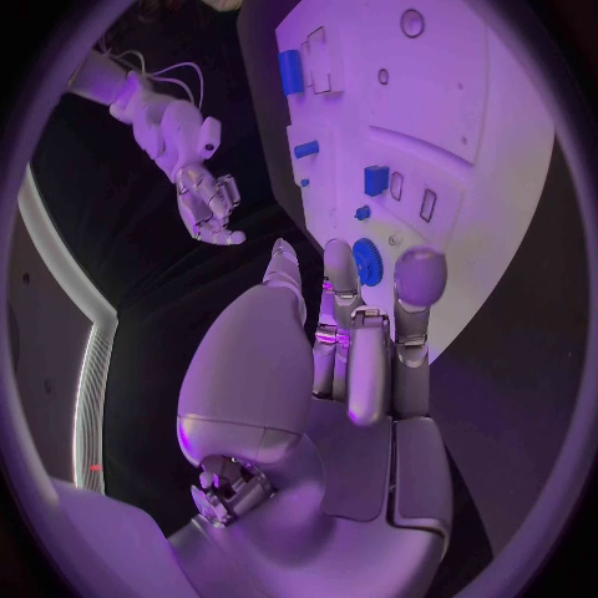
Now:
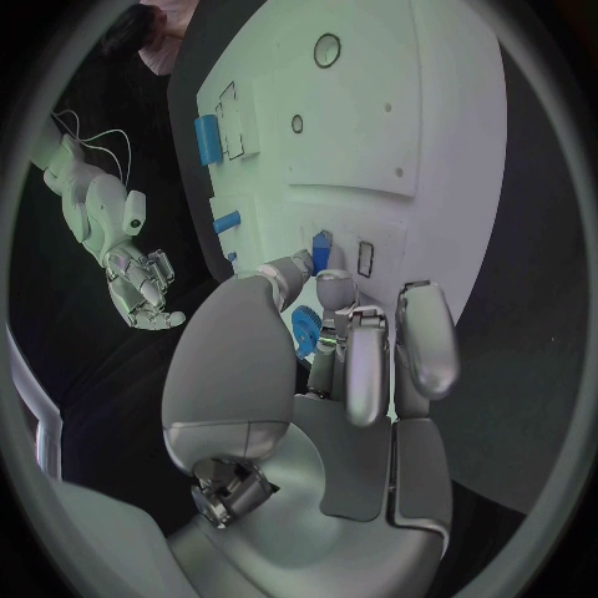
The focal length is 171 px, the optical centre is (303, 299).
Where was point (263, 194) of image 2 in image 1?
[344, 130]
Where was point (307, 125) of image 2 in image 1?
[391, 80]
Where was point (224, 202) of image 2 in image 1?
[303, 131]
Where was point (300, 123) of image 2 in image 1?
[386, 77]
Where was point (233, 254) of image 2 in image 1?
[306, 181]
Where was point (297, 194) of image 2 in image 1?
[376, 136]
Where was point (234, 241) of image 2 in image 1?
[309, 168]
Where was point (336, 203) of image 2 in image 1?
[410, 152]
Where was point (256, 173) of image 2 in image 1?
[338, 110]
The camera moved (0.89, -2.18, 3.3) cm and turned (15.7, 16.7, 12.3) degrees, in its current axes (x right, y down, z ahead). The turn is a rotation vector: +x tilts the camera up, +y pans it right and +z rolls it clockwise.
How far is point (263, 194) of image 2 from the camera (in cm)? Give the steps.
Same point in image 1: (344, 130)
Lens distortion: too large to triangulate
Depth ≈ 18.3 cm
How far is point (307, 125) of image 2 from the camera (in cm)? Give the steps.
Same point in image 1: (391, 80)
Lens distortion: too large to triangulate
Depth ≈ 10.3 cm
